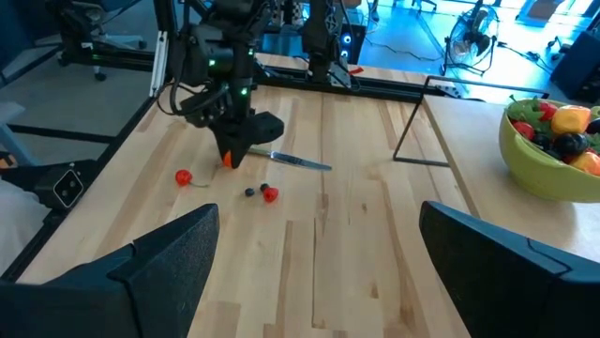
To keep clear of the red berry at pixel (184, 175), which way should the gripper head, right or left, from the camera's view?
right

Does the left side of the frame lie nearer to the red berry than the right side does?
yes

